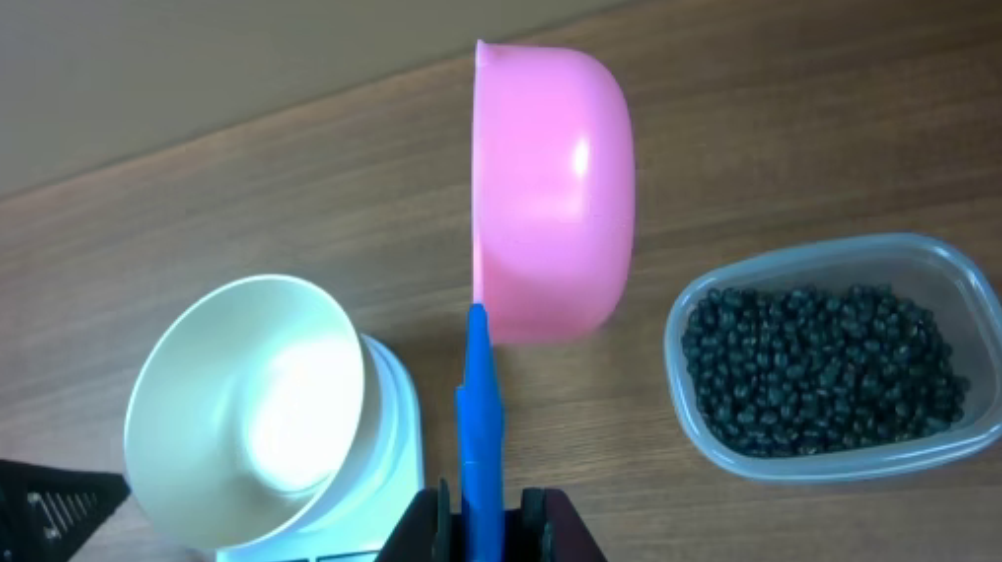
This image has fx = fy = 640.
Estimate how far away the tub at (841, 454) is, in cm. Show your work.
Real span ≈ 12.3 cm
Edge pixels: (829, 242), (863, 478)
Span in pixels = √((863 - 829)² + (478 - 242)²) = 238 px
Depth = focal length × real span / span in pixels = 640 × 12.3 / 238 = 33.1 cm
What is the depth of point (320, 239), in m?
0.545
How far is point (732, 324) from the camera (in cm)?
35.0
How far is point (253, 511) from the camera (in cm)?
41.1
